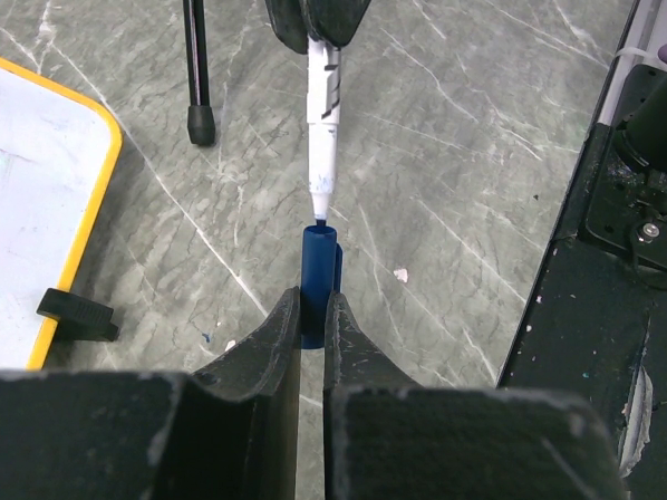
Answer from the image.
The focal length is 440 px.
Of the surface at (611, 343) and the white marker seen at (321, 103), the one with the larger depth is the surface at (611, 343).
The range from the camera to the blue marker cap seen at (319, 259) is 13.9 centimetres.
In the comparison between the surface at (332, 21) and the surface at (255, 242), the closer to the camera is the surface at (332, 21).
